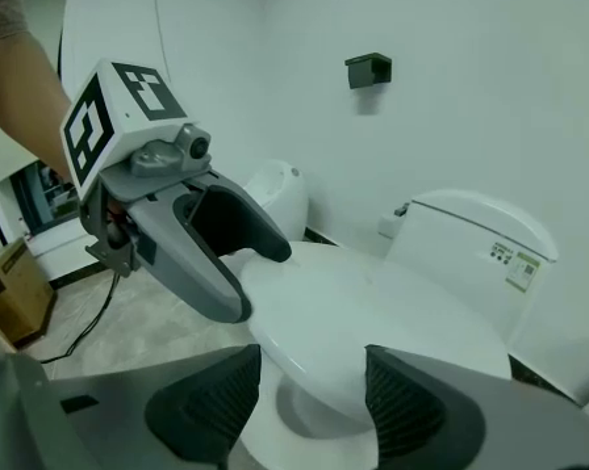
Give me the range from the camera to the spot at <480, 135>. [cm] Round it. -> 45
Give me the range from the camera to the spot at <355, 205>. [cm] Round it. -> 107
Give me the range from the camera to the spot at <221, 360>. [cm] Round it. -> 7
